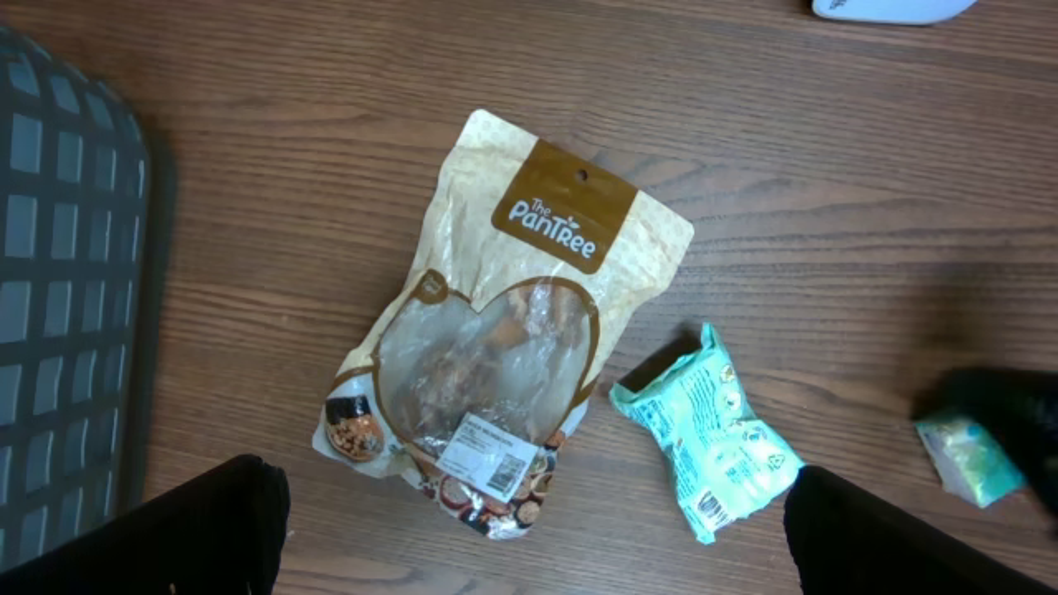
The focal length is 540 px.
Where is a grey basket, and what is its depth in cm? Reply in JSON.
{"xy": [75, 166], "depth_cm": 25.0}
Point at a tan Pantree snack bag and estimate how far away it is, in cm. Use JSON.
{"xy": [552, 247], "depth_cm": 30.5}
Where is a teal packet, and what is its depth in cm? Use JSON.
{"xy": [736, 463], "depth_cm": 31.1}
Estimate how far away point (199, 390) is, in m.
0.349
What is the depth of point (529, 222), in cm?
30.8
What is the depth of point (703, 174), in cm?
33.4
